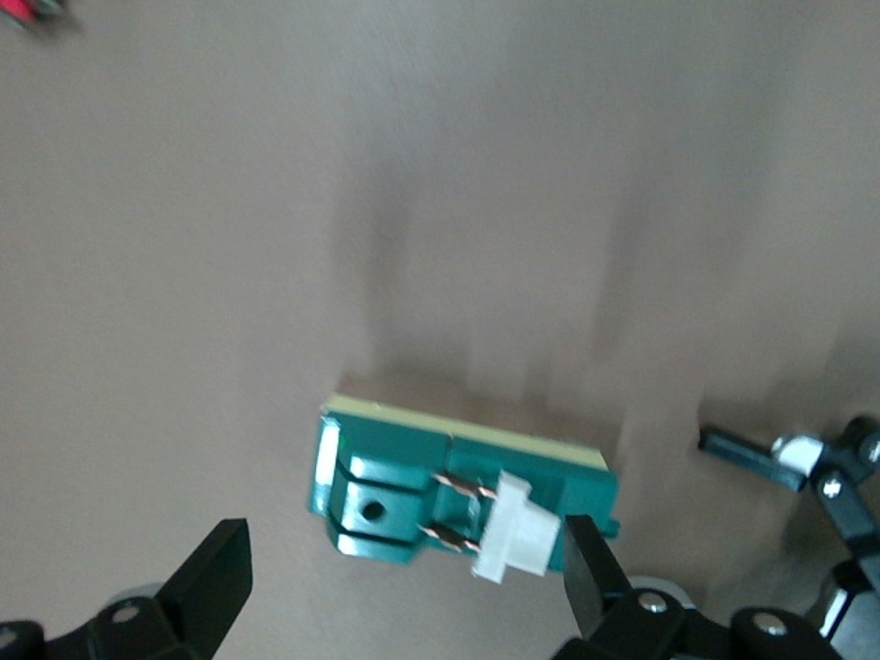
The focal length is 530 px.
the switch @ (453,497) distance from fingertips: 4 cm
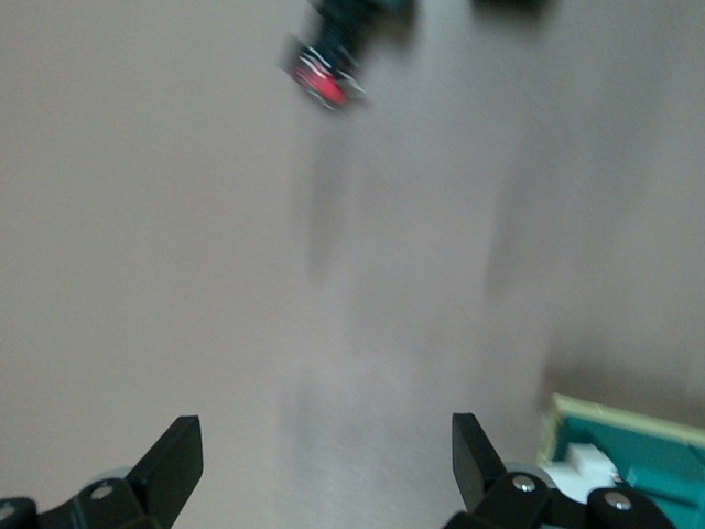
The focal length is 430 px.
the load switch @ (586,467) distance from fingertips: 11 cm
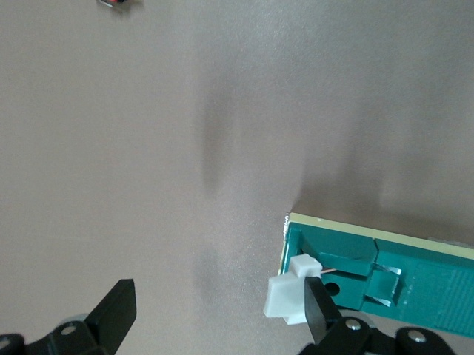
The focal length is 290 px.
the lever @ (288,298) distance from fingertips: 4 cm
